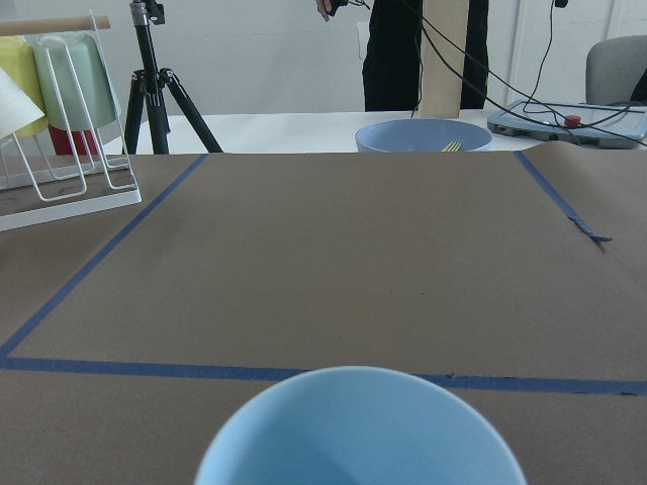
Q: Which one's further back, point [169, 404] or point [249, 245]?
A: point [249, 245]
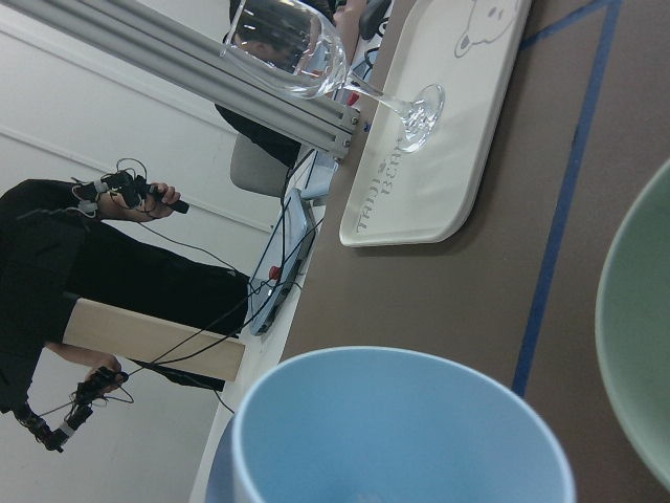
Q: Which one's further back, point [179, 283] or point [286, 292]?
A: point [179, 283]
